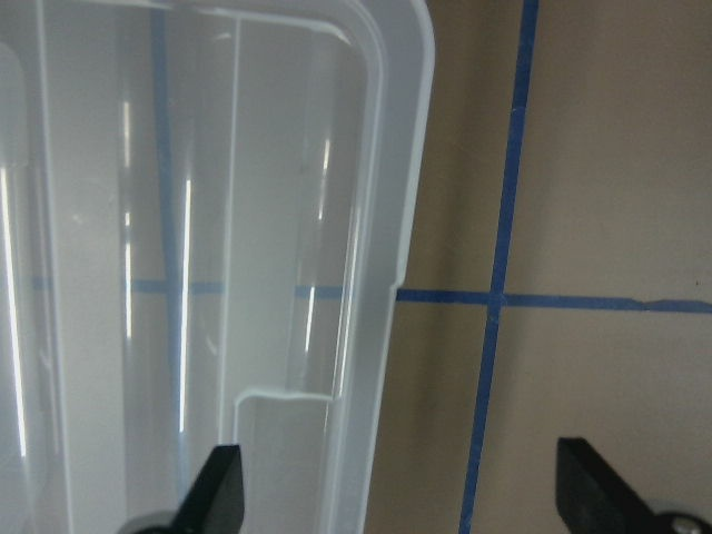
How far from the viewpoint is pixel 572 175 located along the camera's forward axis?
0.363 m

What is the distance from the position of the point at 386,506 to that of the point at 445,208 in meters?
0.257

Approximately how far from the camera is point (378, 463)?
424 millimetres

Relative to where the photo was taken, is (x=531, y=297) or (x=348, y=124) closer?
(x=348, y=124)

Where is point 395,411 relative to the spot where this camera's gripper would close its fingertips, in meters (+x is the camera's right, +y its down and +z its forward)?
(0.018, 0.057, 0.252)

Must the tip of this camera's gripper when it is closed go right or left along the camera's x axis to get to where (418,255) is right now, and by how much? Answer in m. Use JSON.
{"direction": "right", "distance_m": 0.032}

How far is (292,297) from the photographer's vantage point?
38.3 cm

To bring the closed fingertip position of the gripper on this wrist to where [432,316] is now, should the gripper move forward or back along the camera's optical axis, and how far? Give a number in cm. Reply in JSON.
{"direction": "forward", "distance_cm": 23.0}

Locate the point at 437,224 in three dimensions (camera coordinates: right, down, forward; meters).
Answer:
(0.057, -0.031, 0.371)

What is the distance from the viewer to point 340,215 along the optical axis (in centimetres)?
36.7

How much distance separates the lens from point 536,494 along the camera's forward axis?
437 millimetres

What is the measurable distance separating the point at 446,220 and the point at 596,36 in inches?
6.06

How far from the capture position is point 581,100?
349mm

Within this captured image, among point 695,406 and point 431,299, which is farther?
point 695,406

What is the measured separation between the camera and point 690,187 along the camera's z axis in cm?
36.7

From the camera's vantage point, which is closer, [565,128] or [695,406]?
[565,128]

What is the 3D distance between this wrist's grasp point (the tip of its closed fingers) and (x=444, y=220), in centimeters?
23.4

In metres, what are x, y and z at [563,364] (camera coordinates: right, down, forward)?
(0.160, 0.076, 0.404)

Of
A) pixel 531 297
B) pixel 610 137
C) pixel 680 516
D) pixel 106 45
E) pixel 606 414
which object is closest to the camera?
pixel 680 516

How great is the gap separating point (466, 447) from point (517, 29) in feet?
1.033

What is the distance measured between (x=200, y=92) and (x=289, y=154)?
0.070 m

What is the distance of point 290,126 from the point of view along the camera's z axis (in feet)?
1.148

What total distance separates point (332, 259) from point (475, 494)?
0.237 meters

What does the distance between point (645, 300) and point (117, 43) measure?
1.357ft

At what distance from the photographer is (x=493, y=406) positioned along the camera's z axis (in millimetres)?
413

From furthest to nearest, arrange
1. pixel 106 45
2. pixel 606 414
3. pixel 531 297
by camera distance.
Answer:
pixel 606 414 > pixel 531 297 > pixel 106 45

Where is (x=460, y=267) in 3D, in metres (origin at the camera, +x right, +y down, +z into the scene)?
(0.075, 0.000, 0.380)
